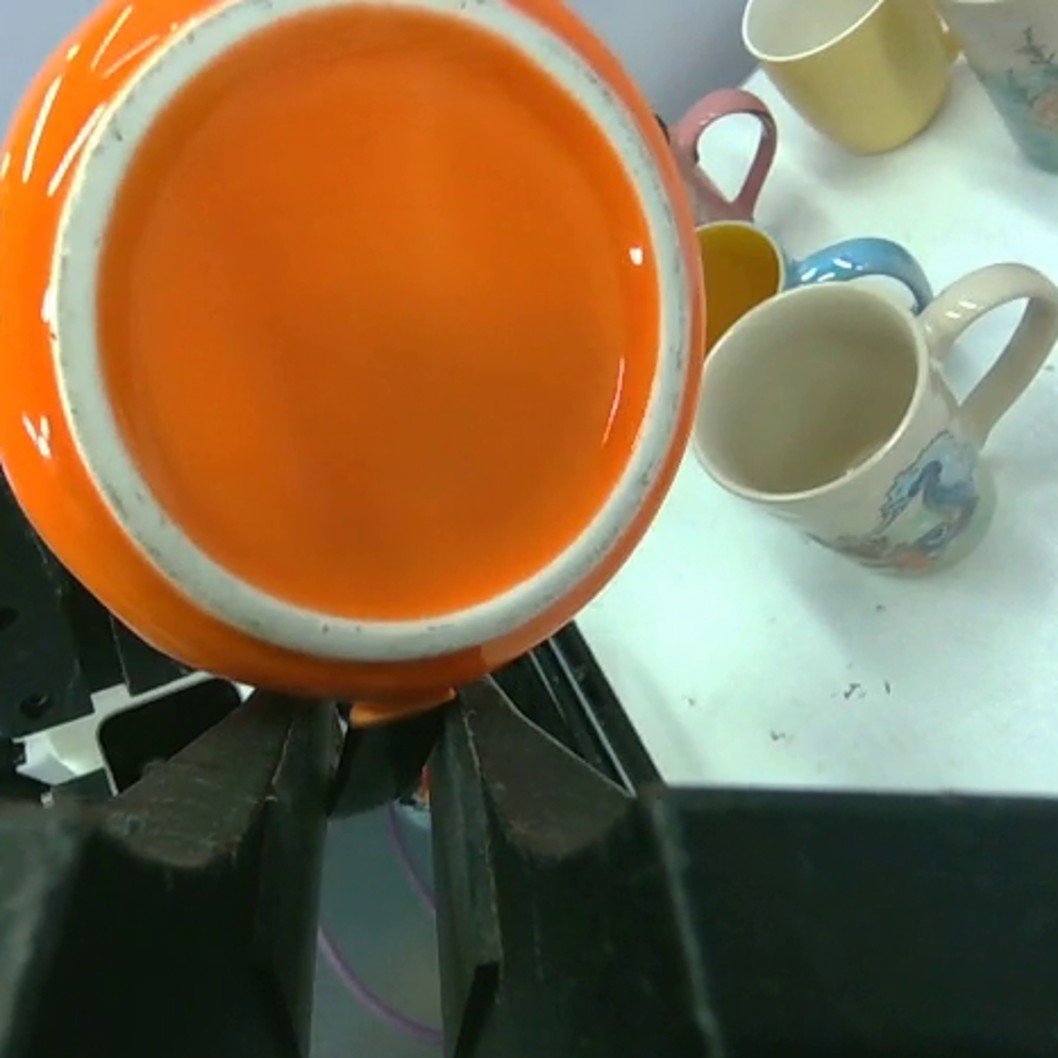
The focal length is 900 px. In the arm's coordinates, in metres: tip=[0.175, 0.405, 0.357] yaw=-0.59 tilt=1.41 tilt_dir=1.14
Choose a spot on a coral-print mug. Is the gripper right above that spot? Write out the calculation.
Coral-print mug: at (341, 425)
Where the gripper would land: (964, 858)
Gap right in the picture ≈ 0.037 m (as if seen from straight overhead; perspective puts the point's pixel left of the landing spot)
Gap up in the picture ≈ 0.006 m
Picture right, in the arm's axes = (cos(yaw), sin(yaw)) = (cos(-0.59), sin(-0.59)) = (0.831, -0.556)
Picture up, in the arm's axes = (-sin(yaw), cos(yaw)) = (0.556, 0.831)
Move = gap right · picture right + gap up · picture up = 0.037 · (0.831, -0.556) + 0.006 · (0.556, 0.831) = (0.034, -0.016) m
Target = tip + move = (0.175, 0.405) + (0.034, -0.016) = (0.209, 0.389) m
Length of the move = √(0.034² + (-0.016)²) = 0.038 m
Lined up (within 0.02 m)? 0.038 ≥ 0.02, so no
